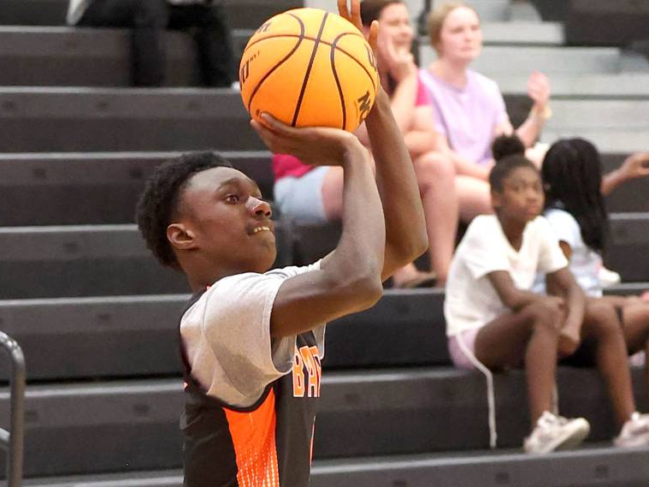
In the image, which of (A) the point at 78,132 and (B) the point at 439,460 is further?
(A) the point at 78,132

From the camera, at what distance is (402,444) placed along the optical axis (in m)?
8.17

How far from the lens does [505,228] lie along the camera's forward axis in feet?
27.3

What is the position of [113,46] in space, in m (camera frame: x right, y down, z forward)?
(-0.89, -0.82, 9.69)

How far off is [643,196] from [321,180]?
237 centimetres

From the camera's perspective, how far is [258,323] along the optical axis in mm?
3801

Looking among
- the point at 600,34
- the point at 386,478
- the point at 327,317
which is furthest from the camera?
the point at 600,34

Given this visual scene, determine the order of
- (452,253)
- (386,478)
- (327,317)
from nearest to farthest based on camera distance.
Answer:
(327,317)
(386,478)
(452,253)

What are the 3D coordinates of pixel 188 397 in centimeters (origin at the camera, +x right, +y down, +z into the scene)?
(-24, 27, 409)

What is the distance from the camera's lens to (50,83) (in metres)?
9.75

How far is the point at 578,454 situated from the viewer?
25.9ft

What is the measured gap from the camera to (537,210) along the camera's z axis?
325 inches

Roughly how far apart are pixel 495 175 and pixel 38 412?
6.37ft

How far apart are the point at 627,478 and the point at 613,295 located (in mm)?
1486

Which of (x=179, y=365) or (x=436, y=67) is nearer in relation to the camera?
(x=179, y=365)

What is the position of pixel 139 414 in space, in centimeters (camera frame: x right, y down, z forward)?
(-61, 56, 760)

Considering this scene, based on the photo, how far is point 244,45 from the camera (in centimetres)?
1027

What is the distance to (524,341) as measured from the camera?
8033 mm

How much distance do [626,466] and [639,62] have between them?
15.5 feet

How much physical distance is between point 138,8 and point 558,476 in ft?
9.23

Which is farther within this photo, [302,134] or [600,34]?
[600,34]

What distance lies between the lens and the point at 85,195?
8892 mm

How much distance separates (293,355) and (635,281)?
604 cm
